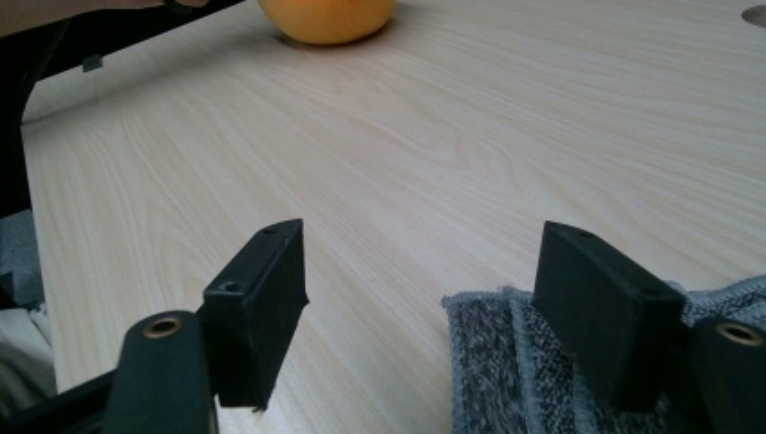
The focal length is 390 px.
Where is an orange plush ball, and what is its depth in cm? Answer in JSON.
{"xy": [317, 22], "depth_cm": 36.8}
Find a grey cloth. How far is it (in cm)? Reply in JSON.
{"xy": [519, 387], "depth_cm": 13.2}
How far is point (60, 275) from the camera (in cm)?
22.7
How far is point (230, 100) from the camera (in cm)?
34.9
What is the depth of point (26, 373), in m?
0.282
